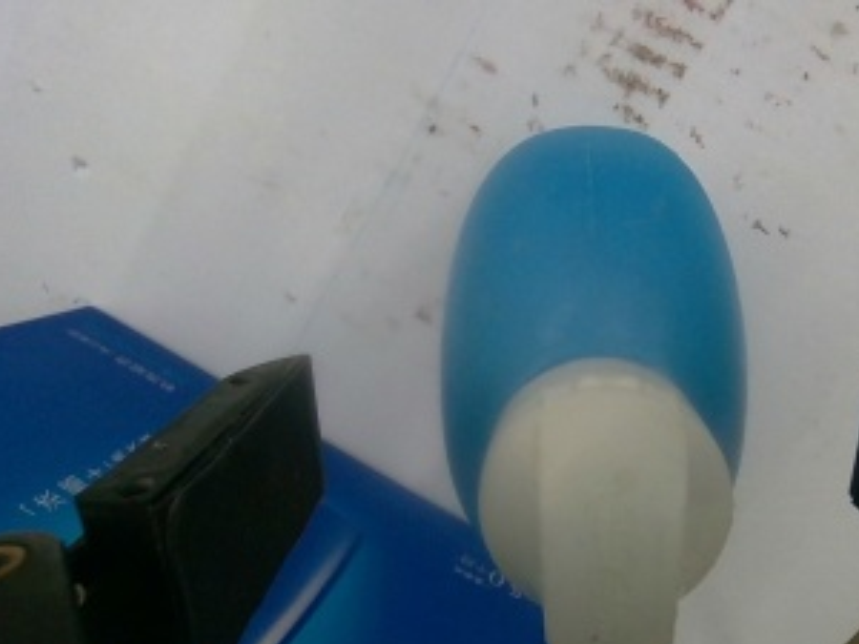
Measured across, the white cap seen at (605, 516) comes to 3.2 centimeters.
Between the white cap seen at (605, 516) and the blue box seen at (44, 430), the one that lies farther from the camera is the blue box.
